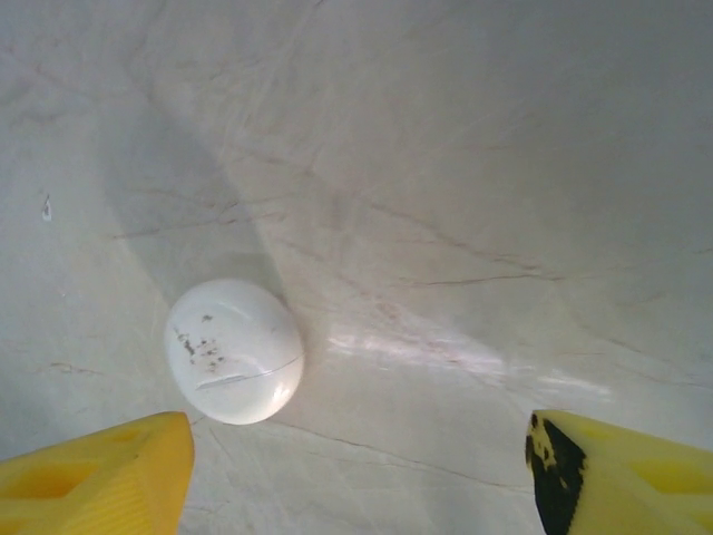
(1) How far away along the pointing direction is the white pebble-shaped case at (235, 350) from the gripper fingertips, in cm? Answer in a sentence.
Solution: The forward offset of the white pebble-shaped case at (235, 350) from the gripper's fingertips along the approach axis is 4.3 cm.
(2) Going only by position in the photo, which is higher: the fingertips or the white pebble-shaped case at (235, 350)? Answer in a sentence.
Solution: The white pebble-shaped case at (235, 350) is higher in the photo.
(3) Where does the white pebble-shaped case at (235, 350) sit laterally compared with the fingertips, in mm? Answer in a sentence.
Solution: Taken left-right from the claw, the white pebble-shaped case at (235, 350) is located 38 mm to the left.
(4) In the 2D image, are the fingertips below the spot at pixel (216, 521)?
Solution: No.
